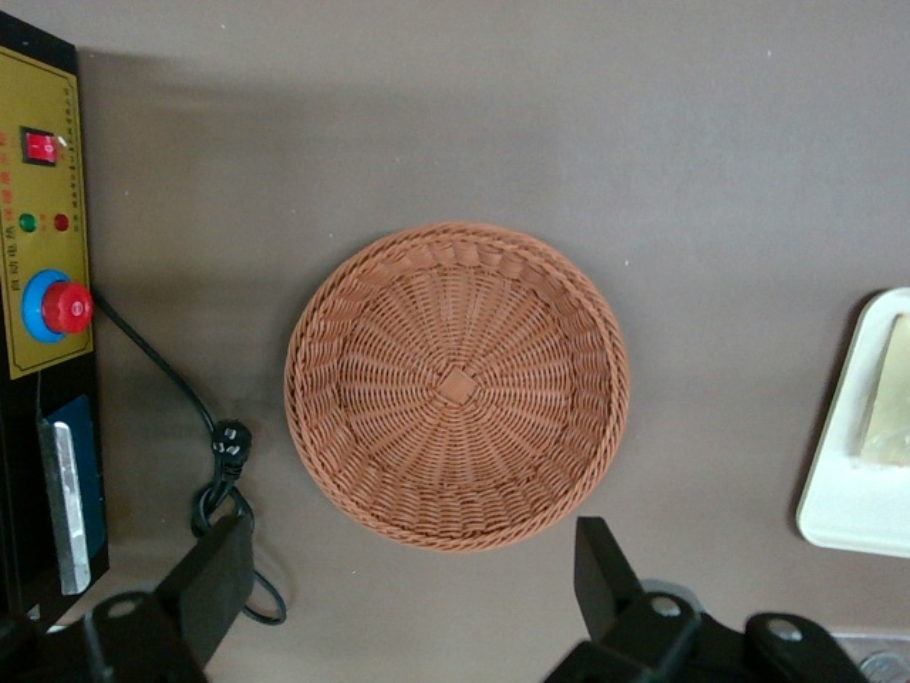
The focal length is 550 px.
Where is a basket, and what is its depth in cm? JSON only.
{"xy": [455, 386], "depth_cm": 51.1}
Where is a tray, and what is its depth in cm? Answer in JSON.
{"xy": [841, 503], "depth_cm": 55.5}
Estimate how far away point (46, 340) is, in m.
0.43
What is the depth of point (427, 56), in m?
0.46
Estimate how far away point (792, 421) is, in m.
0.54
